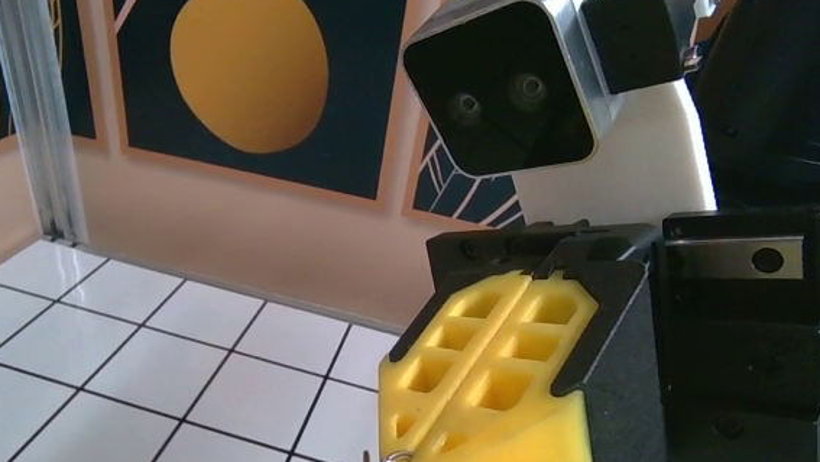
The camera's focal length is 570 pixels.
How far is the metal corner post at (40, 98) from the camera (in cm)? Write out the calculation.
Physical size: about 5.7 cm
Endpoints: (11, 103), (63, 95)
Apparent size = sqrt((63 - 11)^2 + (103 - 95)^2) = 53 px
Depth = focal length * physical size / apparent size = 570 * 5.7 / 53 = 61.3 cm
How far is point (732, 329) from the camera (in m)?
0.132
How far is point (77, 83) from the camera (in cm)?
65.7
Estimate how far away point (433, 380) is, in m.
0.129
